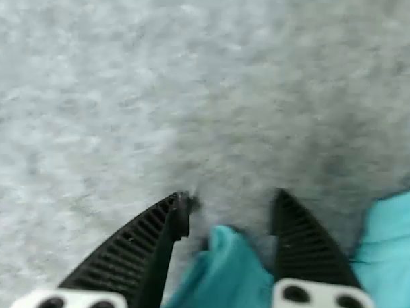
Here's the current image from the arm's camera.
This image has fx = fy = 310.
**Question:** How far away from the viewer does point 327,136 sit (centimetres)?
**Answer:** 10.9 cm

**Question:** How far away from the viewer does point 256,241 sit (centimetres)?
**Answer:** 12.5 cm

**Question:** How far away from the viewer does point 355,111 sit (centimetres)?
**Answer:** 10.6 cm

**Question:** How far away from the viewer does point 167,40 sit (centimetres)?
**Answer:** 9.5 cm

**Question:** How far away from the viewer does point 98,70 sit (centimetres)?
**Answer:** 9.7 cm

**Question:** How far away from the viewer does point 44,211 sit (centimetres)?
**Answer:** 11.7 cm

